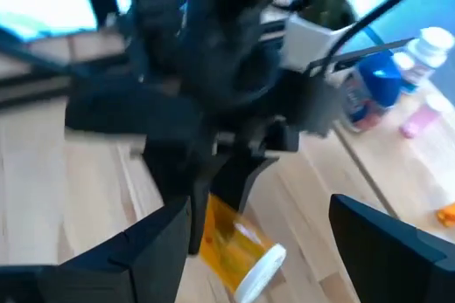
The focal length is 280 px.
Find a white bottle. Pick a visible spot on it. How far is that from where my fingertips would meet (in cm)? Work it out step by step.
Where the fingertips would meet: pixel (265, 206), depth ≈ 10.9 cm
White bottle: pixel (422, 58), depth ≈ 37.4 cm
Forward = object depth - fingertip depth = 37.4 - 10.9 = 26.5 cm
Right of the fingertips ≈ 23.4 cm
Down from the fingertips ≈ -15.2 cm
Total distance = √(forward² + right² + down²) = √(26.5² + 23.4² + (-15.2)²) = 38.5 cm
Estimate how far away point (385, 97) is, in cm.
31.4
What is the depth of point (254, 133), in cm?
17.8
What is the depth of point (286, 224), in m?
0.458
